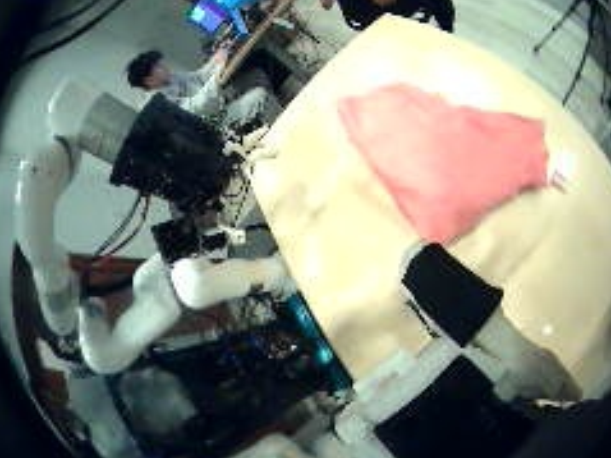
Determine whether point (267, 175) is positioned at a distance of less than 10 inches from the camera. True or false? false
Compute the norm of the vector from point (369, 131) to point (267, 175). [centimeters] 40.1 centimeters
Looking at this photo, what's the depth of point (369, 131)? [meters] 0.301 meters
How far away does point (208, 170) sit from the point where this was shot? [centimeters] 21.5 centimeters
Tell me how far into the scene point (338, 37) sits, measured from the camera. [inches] 55.1 inches
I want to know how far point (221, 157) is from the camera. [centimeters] 22.6 centimeters
